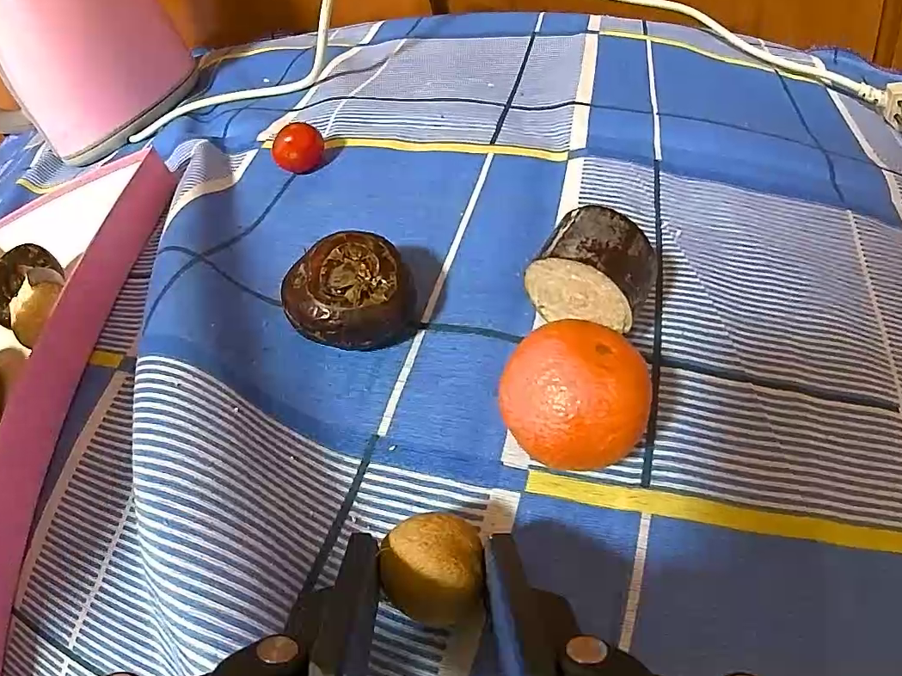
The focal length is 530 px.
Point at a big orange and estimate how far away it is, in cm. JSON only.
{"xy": [572, 387], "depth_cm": 11.7}
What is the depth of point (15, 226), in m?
0.266
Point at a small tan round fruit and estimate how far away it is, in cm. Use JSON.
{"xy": [429, 554], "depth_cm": 11.3}
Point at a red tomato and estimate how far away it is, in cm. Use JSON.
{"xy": [300, 146], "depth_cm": 22.5}
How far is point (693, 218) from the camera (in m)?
0.183
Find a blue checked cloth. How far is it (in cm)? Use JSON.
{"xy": [873, 496], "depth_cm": 11.5}
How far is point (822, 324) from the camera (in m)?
0.148
